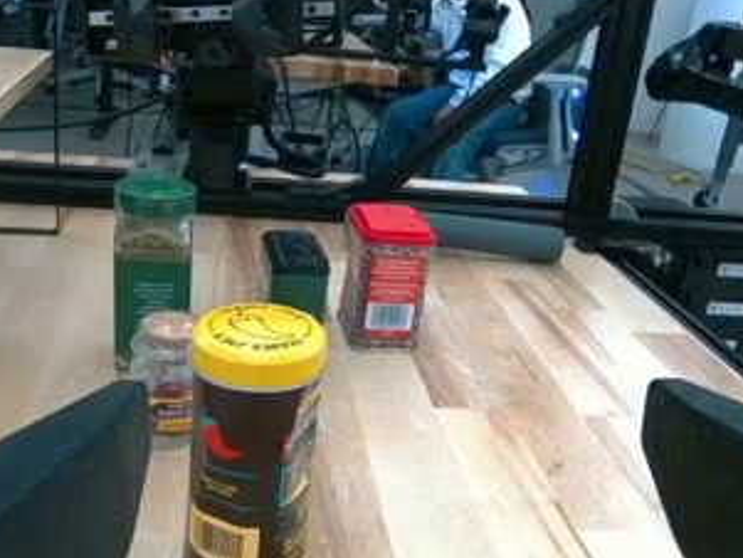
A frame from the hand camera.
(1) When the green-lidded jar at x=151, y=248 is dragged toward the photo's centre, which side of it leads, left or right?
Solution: Right.
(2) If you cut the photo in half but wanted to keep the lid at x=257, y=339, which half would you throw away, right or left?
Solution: Right.
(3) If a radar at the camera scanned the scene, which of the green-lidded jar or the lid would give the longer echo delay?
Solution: The green-lidded jar.
